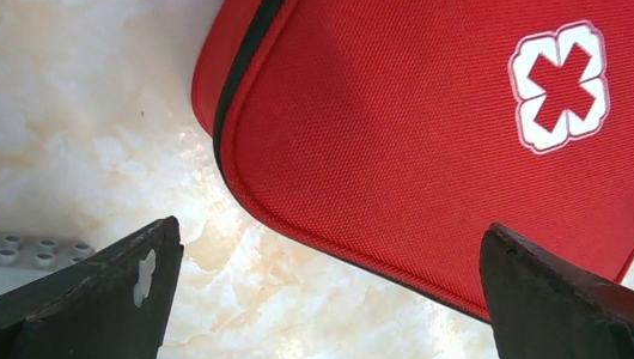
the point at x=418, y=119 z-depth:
8.1 inches
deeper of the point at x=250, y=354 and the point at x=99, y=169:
the point at x=250, y=354
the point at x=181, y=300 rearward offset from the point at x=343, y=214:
4.0 inches
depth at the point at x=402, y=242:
8.7 inches
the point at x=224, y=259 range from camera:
12.3 inches
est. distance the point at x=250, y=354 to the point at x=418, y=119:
8.2 inches
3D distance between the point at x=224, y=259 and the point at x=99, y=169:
3.5 inches
